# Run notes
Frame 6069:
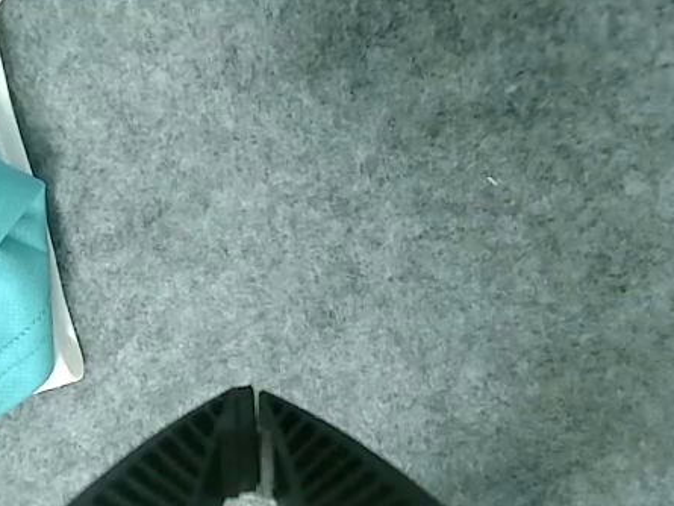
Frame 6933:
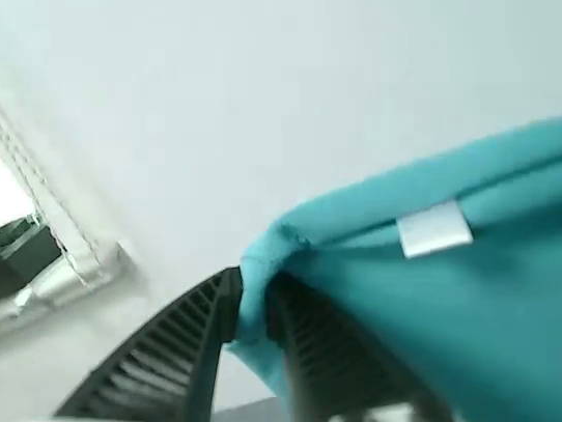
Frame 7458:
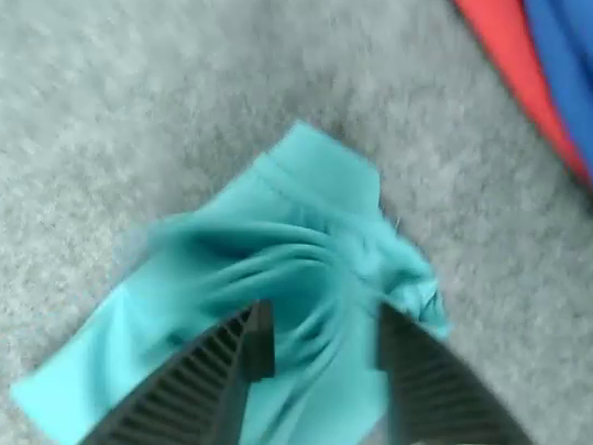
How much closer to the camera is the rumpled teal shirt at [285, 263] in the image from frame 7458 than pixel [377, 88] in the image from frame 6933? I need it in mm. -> 281 mm
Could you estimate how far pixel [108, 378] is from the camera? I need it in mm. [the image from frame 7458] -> Approx. 217 mm
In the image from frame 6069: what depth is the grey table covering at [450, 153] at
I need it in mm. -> Approx. 212 mm
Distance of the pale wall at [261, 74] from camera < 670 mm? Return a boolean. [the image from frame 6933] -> True
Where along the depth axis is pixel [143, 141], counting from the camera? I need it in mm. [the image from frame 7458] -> Approx. 240 mm
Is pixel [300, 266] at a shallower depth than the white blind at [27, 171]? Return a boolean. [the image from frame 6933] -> True
